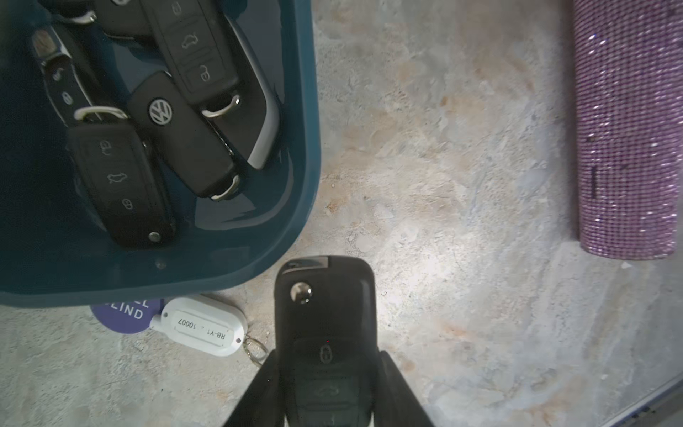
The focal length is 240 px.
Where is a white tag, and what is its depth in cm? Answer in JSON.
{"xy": [203, 327], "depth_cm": 15.2}
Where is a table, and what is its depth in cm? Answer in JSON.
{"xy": [461, 222], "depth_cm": 15.7}
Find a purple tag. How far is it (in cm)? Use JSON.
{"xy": [126, 312], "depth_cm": 15.6}
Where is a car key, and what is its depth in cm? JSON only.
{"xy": [325, 306], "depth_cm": 7.5}
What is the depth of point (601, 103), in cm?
13.4
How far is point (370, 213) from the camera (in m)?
0.154
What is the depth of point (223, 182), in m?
0.133
